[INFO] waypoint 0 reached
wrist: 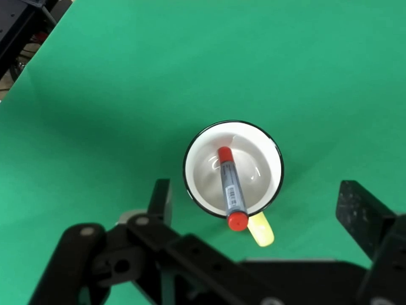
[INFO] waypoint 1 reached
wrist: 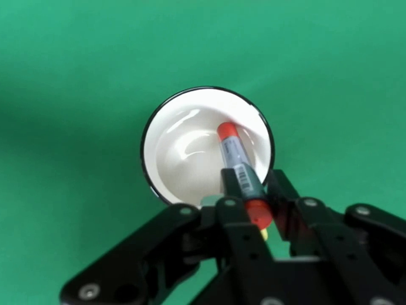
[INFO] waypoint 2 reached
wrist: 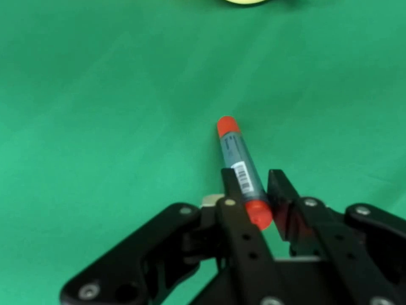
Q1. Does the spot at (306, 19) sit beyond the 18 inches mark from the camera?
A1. no

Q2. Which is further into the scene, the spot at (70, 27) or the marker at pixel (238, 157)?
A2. spot at (70, 27)

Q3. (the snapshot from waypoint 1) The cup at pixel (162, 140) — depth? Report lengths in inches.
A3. 9.3

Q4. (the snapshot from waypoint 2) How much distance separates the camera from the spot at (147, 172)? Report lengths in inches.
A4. 10.6

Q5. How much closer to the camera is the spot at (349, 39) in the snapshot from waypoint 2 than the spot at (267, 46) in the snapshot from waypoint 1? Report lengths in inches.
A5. 2.2

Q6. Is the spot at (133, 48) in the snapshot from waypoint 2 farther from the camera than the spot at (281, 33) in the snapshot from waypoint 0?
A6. no

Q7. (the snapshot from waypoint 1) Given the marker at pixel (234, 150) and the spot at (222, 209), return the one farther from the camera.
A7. marker at pixel (234, 150)

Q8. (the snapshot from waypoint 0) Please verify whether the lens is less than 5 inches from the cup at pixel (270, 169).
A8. no

